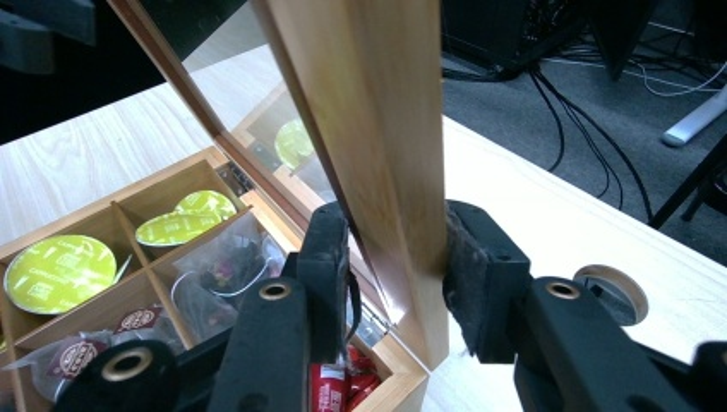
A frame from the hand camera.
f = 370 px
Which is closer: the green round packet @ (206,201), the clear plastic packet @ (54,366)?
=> the clear plastic packet
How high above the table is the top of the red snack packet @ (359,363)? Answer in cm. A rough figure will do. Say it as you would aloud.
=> seven centimetres
